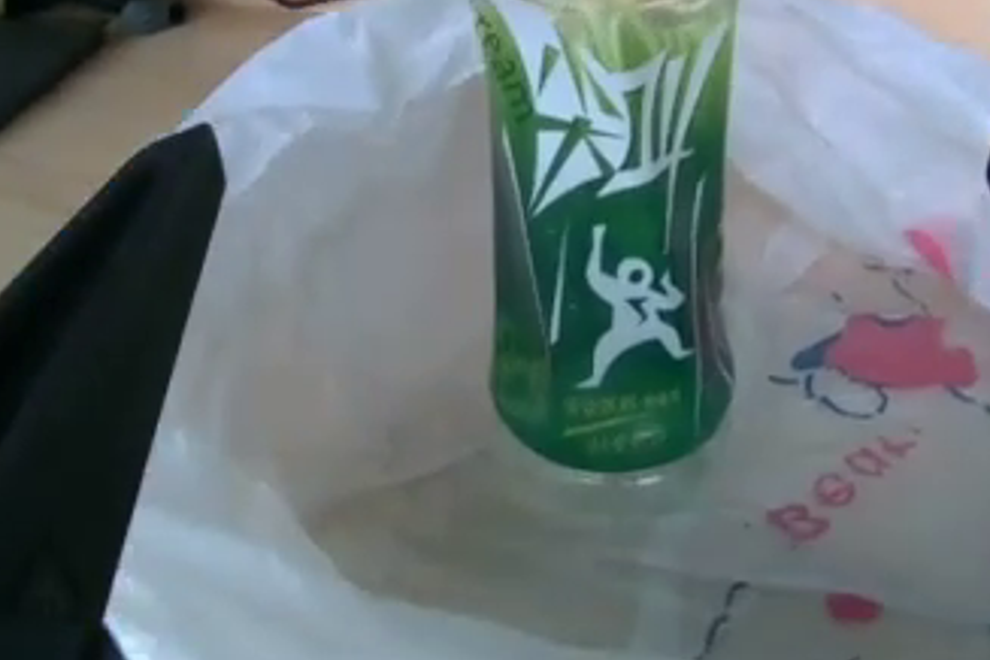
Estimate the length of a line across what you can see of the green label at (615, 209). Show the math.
Real size ≈ 5.7 cm
Edges: (494, 214), (718, 206)
Size in pixels = √((718 − 494)² + (214 − 206)²) = 224 px
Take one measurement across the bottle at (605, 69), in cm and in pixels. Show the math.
Real size ≈ 5.7 cm
Edges: (488, 69), (731, 69)
Size in pixels = 731 − 488 = 243 px
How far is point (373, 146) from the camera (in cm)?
27.1
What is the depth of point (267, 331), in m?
0.257
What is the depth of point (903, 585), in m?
0.260
